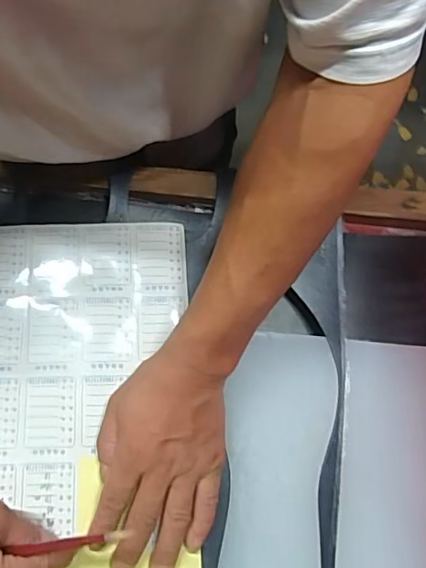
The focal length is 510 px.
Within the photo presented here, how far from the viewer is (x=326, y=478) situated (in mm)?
464

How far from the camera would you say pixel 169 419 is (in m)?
0.411

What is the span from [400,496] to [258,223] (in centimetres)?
26.8

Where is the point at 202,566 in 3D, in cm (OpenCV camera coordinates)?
(-1.3, 22.2, 43.7)

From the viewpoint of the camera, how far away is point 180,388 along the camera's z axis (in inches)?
16.20

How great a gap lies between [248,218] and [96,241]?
18.4 cm

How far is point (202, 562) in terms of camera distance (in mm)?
437

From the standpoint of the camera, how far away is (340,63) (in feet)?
0.985

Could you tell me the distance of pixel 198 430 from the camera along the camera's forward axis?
0.422 metres

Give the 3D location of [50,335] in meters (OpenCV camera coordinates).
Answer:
(-0.152, 0.045, 0.463)

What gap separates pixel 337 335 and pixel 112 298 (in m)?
0.211

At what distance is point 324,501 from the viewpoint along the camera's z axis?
46.0cm

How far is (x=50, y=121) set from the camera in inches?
14.14

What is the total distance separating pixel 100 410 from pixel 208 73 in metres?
0.297

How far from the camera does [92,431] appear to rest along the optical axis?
0.449 m

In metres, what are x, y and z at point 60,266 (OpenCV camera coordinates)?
(-0.149, -0.020, 0.477)

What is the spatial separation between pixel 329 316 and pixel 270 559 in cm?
20.8

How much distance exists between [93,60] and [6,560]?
0.344 m
